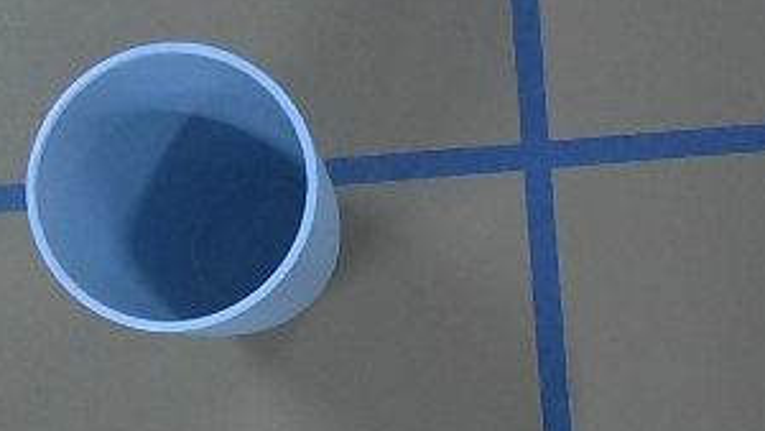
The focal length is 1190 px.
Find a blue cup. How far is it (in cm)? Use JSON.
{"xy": [179, 200], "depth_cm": 40.7}
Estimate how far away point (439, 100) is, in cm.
42.8
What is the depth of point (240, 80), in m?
0.334
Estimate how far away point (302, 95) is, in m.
0.429
